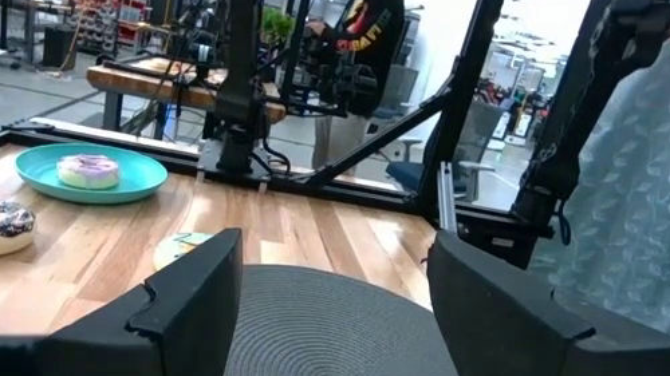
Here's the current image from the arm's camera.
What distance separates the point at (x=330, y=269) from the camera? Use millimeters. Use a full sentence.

Seen from the camera, the point at (x=330, y=269) lies at a depth of 542mm.

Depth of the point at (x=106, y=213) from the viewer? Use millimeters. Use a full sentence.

Relative to the camera, the point at (x=106, y=213) sits at a depth of 526mm.

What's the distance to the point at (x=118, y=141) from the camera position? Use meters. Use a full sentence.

In this image, the depth of the point at (x=118, y=141) is roughly 0.734m.

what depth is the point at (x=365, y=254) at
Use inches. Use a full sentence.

The point at (x=365, y=254) lies at roughly 24.0in from the camera.

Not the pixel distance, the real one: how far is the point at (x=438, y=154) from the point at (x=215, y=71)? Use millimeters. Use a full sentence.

Taking depth into account, the point at (x=438, y=154) and the point at (x=215, y=71) are 1213mm apart.

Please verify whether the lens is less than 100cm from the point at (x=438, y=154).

Yes.

